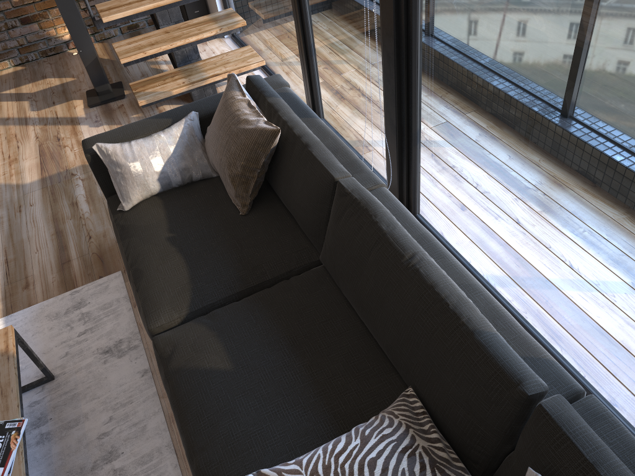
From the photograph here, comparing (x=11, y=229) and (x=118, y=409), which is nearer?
(x=118, y=409)

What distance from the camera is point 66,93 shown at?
413cm

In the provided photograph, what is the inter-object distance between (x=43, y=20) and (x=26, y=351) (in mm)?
3458

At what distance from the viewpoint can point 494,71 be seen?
1.72m

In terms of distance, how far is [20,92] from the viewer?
4.24m

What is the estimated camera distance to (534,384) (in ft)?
4.10

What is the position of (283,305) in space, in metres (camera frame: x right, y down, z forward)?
(-0.12, 0.21, 1.92)

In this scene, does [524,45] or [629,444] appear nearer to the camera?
[629,444]

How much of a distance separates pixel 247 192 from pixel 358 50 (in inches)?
34.4

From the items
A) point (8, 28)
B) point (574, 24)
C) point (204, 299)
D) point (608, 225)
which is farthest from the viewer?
point (8, 28)

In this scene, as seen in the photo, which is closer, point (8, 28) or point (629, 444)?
point (629, 444)

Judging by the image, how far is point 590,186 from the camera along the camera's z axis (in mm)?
1537

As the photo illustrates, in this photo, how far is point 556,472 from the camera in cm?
115

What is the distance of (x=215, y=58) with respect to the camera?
3826 mm

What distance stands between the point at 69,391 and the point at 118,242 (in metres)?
0.64

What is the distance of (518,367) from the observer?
1.29m

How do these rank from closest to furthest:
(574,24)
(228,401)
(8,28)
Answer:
(574,24), (228,401), (8,28)

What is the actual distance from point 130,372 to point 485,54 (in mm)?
1784

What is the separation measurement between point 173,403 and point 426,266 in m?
0.90

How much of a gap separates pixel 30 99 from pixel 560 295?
13.0 ft

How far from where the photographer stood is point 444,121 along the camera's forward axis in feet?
6.88

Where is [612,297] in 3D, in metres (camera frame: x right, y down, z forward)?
(0.88, 0.15, 1.63)

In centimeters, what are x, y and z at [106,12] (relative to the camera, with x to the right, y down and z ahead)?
(-141, -156, 367)
